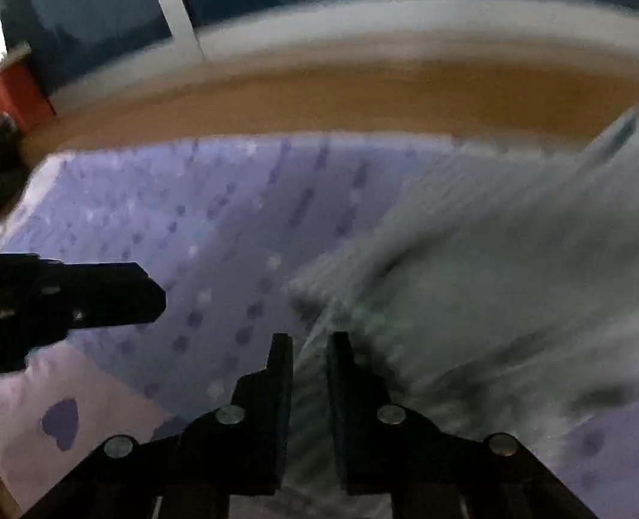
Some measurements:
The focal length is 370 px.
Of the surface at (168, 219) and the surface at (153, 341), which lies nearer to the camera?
The surface at (153, 341) is in front.

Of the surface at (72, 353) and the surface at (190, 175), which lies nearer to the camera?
The surface at (72, 353) is in front.

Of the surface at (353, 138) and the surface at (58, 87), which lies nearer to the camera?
The surface at (353, 138) is in front.

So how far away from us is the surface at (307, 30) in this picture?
Estimated at 37.3 centimeters.

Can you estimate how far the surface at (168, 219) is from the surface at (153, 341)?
About 13.3 centimeters, straight-line.

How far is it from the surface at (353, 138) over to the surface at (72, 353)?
Somewhere around 29.9 centimeters.

